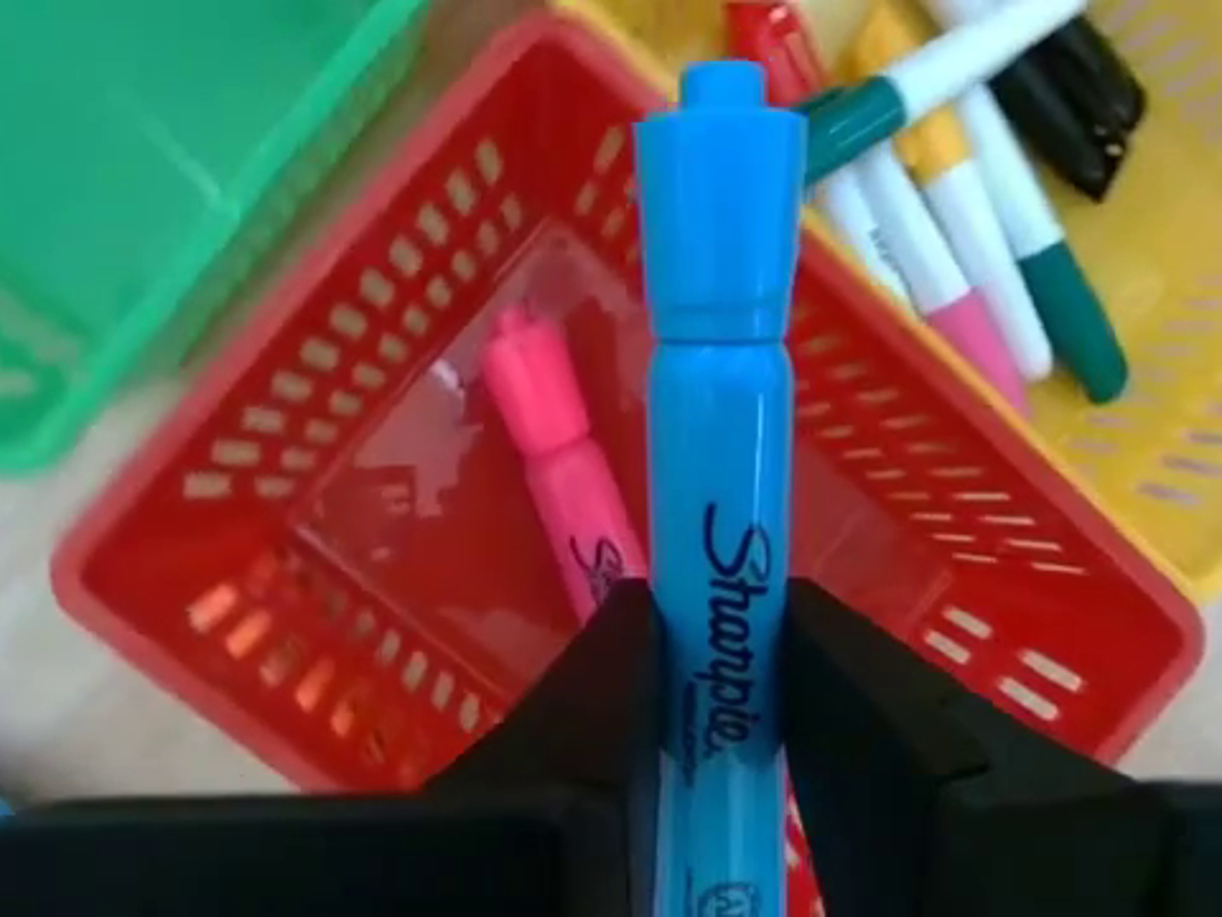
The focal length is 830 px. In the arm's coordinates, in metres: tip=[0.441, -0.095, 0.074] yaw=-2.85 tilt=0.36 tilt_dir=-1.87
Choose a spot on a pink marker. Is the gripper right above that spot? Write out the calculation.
Pink marker: pixel (563, 472)
Spot straight below the gripper: (622, 542)
Offset right in the picture ~ -0.012 m
Offset up in the picture ~ 0.015 m
Picture right, in the arm's axes = (cos(yaw), sin(yaw)) = (cos(-2.85), sin(-2.85)) = (-0.958, -0.287)
Picture up, in the arm's axes = (-sin(yaw), cos(yaw)) = (0.287, -0.958)
Move = offset right * picture right + offset up * picture up = -0.012 * (-0.958, -0.287) + 0.015 * (0.287, -0.958) = (0.016, -0.011) m
Goal = tip + move = (0.441, -0.095) + (0.016, -0.011) = (0.457, -0.106) m
Length of the move = sqrt(0.016**2 + (-0.011)**2) = 0.019 m
Lined up (within 0.02 m)? 0.019 < 0.02, so yes
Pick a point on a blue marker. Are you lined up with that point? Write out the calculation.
Blue marker: pixel (719, 436)
Spot straight below the gripper: (622, 542)
Offset right in the picture ~ -0.007 m (as if seen from straight overhead; perspective puts the point's pixel right of the landing spot)
Offset up in the picture ~ 0.023 m
Picture right, in the arm's axes = (cos(yaw), sin(yaw)) = (cos(-2.85), sin(-2.85)) = (-0.958, -0.287)
Picture up, in the arm's axes = (-sin(yaw), cos(yaw)) = (0.287, -0.958)
Move = offset right * picture right + offset up * picture up = -0.007 * (-0.958, -0.287) + 0.023 * (0.287, -0.958) = (0.013, -0.020) m
Goal = tip + move = (0.441, -0.095) + (0.013, -0.020) = (0.454, -0.115) m
Length of the move = sqrt(0.013**2 + (-0.020)**2) = 0.024 m
Lined up (within 0.02 m)? 0.024 >= 0.02, so no
